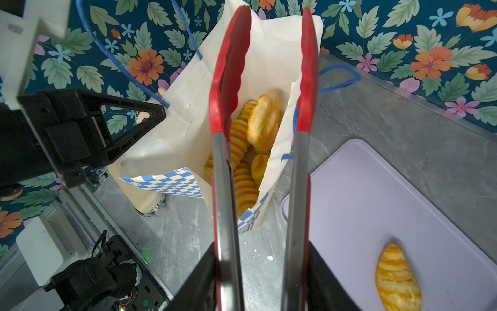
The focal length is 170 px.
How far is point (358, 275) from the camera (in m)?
0.36
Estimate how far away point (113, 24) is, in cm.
40.3
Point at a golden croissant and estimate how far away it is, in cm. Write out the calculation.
Pixel: (399, 290)
Edges: (377, 287), (413, 274)
Size in the image = √((413 − 377)² + (287 − 274)²) = 38 px
Actual size ≈ 6.8 cm
Depth = focal length × actual size ÷ size in the image = 170 × 6.8 ÷ 38 = 30.4 cm
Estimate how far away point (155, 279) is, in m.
0.40
